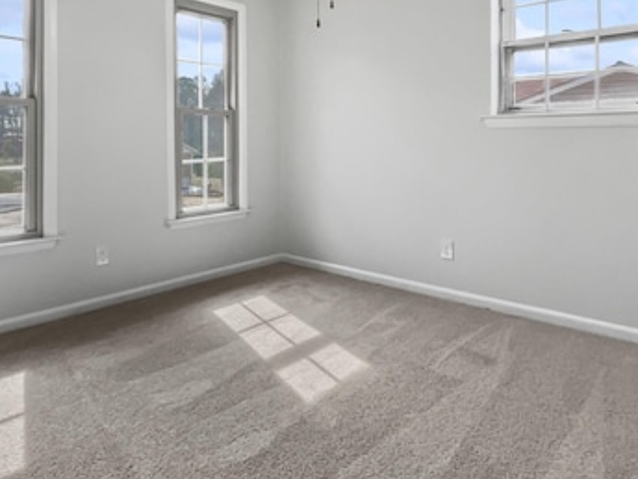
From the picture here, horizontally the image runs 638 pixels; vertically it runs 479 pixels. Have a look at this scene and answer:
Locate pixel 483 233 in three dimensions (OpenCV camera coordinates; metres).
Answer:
(1.12, -0.07, 3.57)

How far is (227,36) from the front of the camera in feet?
13.8

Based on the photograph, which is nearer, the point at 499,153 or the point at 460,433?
the point at 460,433

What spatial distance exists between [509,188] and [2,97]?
329 centimetres

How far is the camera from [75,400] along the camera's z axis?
2.38m

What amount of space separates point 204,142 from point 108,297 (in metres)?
1.45

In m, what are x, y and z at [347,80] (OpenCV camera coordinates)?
(0.24, -1.35, 4.09)

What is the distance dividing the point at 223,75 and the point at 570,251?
9.81 feet

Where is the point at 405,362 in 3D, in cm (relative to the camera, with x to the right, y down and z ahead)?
(44, 62, 281)

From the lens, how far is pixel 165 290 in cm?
393

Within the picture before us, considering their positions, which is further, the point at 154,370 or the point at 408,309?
the point at 408,309

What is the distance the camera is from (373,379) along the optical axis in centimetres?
263

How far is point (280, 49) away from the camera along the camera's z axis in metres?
4.54

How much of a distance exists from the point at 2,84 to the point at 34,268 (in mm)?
1169

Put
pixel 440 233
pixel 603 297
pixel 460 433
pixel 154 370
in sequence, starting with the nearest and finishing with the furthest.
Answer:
pixel 460 433, pixel 154 370, pixel 603 297, pixel 440 233

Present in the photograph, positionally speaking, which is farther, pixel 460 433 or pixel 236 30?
pixel 236 30

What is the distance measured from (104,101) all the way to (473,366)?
2.85 m

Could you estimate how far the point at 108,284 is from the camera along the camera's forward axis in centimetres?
359

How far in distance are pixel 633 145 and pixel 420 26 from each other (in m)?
1.61

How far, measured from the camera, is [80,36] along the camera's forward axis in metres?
3.14

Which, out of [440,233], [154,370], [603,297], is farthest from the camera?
[440,233]

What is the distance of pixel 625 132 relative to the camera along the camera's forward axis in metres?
2.92

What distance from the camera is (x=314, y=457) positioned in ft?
6.65
